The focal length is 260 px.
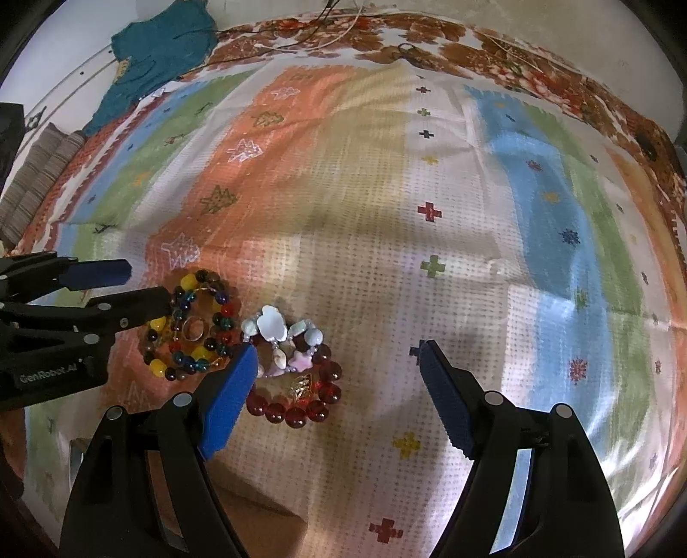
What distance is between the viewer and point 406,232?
0.592 feet

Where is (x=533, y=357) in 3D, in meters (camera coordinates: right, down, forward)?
(0.127, 0.051, 0.136)

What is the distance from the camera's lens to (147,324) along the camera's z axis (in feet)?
0.541

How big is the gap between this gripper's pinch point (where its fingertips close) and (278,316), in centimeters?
4.6

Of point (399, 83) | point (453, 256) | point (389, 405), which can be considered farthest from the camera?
point (399, 83)

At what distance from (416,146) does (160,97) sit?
0.588 m

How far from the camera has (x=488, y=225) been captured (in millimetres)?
186

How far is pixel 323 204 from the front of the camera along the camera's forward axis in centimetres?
19.7

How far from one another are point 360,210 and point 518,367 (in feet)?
0.518

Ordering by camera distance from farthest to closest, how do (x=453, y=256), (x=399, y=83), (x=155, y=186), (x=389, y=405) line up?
(x=399, y=83), (x=155, y=186), (x=453, y=256), (x=389, y=405)

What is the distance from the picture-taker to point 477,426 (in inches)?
2.57

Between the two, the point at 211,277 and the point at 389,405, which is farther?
the point at 211,277

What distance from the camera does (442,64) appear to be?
360 mm

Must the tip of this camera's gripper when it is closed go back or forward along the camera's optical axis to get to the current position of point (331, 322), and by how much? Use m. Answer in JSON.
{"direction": "forward", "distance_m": 0.035}

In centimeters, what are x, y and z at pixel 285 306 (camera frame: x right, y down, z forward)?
(-3.8, 1.7, 17.1)

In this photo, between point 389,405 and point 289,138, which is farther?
point 289,138

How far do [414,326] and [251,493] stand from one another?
0.150 meters

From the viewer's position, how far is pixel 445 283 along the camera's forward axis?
0.529 feet

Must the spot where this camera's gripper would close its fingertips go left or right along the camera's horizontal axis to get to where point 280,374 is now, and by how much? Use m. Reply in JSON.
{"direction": "left", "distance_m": 0.039}

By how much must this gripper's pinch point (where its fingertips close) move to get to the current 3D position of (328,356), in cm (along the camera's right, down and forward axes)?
(-0.9, 0.8, 2.2)

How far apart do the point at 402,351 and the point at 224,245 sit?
0.146m

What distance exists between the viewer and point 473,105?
10.95 inches

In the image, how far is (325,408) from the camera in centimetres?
13.9

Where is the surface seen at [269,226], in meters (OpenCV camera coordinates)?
(-0.055, -0.041, 0.189)

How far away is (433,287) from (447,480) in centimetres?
12.2

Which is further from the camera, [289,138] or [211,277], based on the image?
[289,138]

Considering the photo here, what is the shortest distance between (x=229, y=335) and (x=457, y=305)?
15.0 cm
